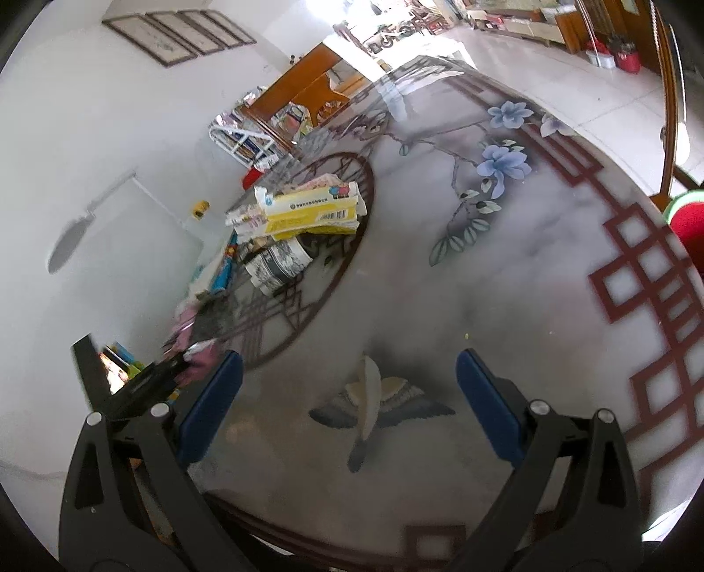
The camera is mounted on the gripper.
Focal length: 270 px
**Question:** camera to the point at (234, 269) distance pls
In centimeters, please.
**Answer:** 54.5 cm

**Question:** Say how far the point at (234, 269) is from the marble table located at (506, 273). In centimeters, please.
**Answer:** 51.9 cm

**Question:** Which of the marble table located at (506, 273) and the yellow packet located at (308, 211) is at the front, depth-wise?
**Answer:** the marble table

**Question:** How much extra depth does the point at (482, 96) have over the point at (491, 178)? In centimeters, please.
**Answer:** 6.4 cm

**Question:** Say which is nearer to the lens: the point at (386, 369) or the point at (394, 272).
**Answer:** the point at (386, 369)

